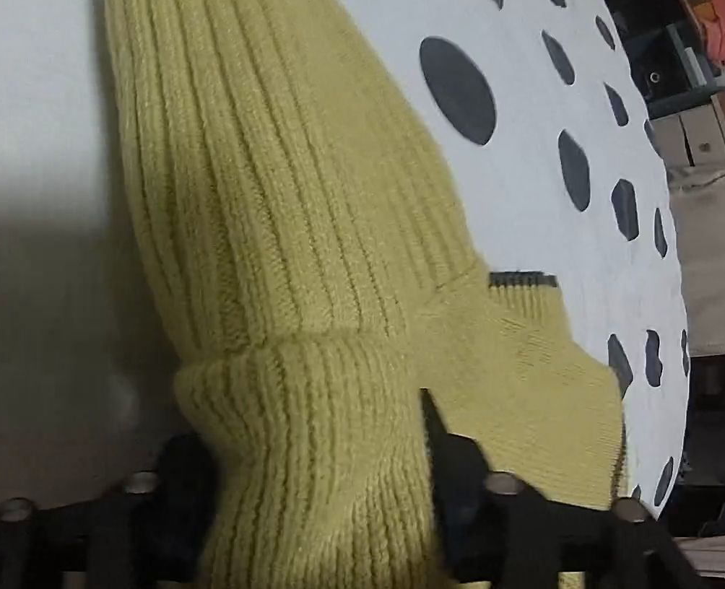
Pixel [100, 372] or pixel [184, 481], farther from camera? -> Pixel [100, 372] sits farther back.
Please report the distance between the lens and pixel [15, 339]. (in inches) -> I'd estimate 3.2 inches.
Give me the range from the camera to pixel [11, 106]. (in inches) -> That's 3.2 inches.
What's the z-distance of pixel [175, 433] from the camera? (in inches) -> 4.2 inches from the camera.
